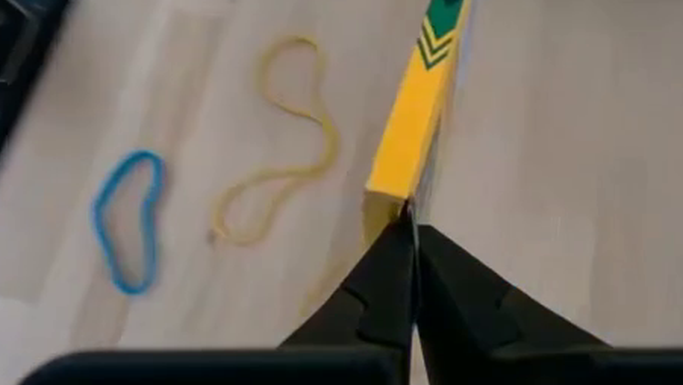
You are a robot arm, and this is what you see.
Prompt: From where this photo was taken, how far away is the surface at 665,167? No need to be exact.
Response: 0.28 m from the camera.

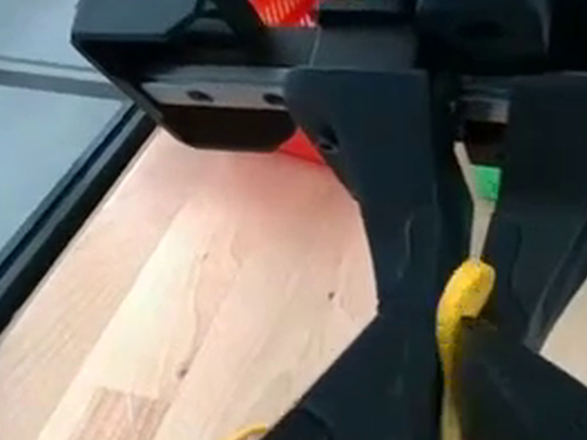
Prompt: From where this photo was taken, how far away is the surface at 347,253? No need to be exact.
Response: 0.36 m from the camera.

